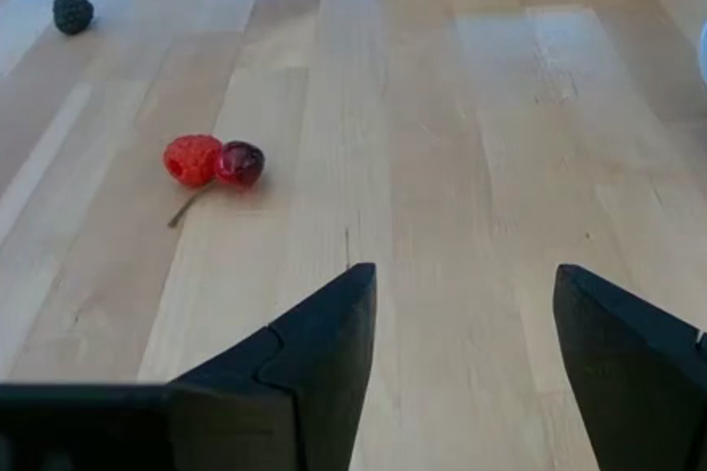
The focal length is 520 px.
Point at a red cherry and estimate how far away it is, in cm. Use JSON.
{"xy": [242, 158], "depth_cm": 23.6}
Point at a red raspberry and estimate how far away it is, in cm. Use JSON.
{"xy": [192, 150], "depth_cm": 23.9}
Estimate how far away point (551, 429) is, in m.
0.168
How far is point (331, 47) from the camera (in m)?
0.325
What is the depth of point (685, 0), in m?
0.356
